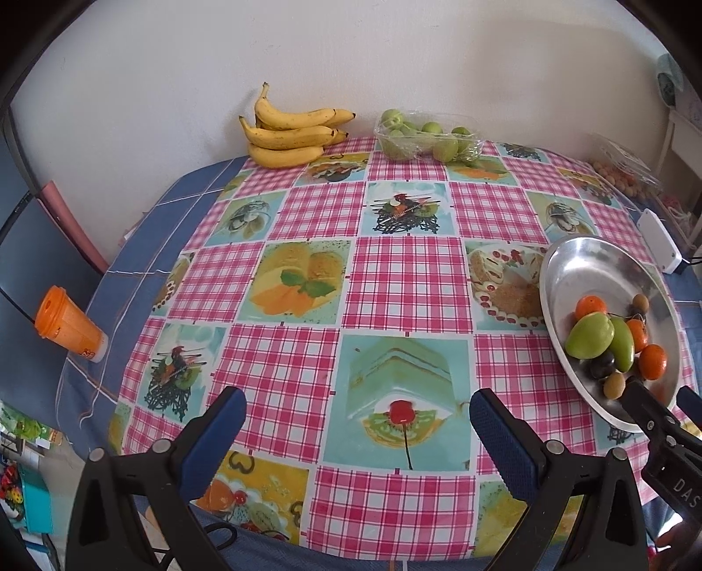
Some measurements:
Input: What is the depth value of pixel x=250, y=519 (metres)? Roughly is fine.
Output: Close to 0.16 metres.
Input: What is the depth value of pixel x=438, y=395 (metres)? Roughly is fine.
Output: Close to 0.20 metres.
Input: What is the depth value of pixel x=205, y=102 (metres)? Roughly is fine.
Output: Close to 0.41 metres.
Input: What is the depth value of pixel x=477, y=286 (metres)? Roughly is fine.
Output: Close to 0.25 metres.
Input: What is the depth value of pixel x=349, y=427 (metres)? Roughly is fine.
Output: Close to 0.20 metres.
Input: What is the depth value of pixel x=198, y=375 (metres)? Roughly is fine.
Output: Close to 0.24 metres.
